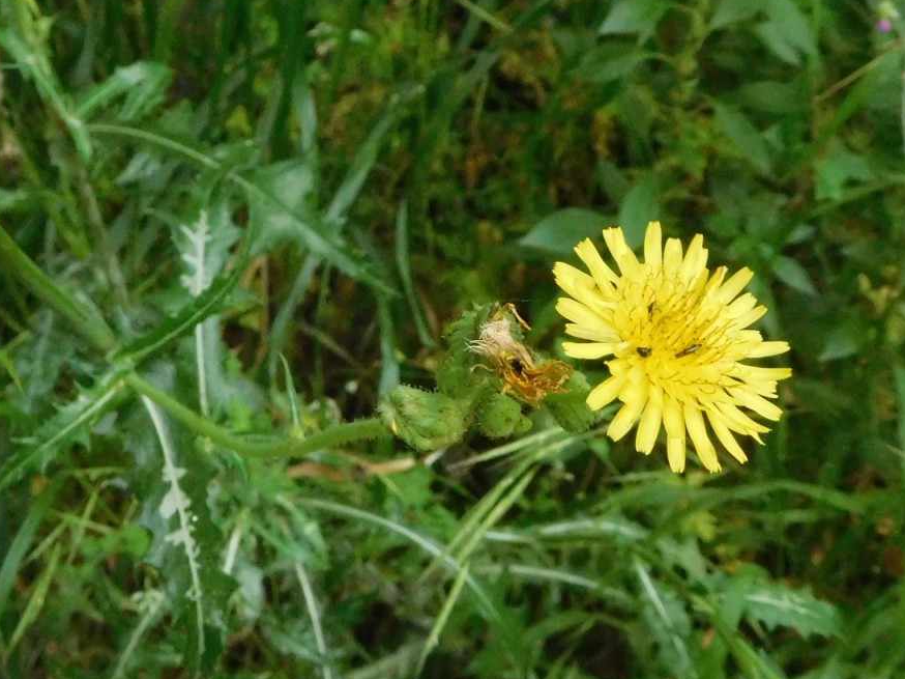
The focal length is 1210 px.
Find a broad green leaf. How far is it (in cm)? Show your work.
Position in the image: (265, 199)
Edge pixels: (97, 122), (384, 286)
Apparent size = sqrt((384 - 97)^2 + (286 - 122)^2) = 331 px
Real size: about 7.3 cm
Depth = focal length * real size / apparent size = 1210 * 7.3 / 331 = 26.7 cm
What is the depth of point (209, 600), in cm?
23.7
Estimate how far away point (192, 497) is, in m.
0.239
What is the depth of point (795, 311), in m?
0.316
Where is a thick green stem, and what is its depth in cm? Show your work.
Position in the image: (257, 448)
Edge pixels: (127, 383), (385, 434)
Apparent size = sqrt((385 - 127)^2 + (434 - 383)^2) = 263 px
Real size: about 4.5 cm
Depth = focal length * real size / apparent size = 1210 * 4.5 / 263 = 20.7 cm
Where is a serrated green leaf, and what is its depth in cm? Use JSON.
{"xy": [54, 436], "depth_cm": 22.1}
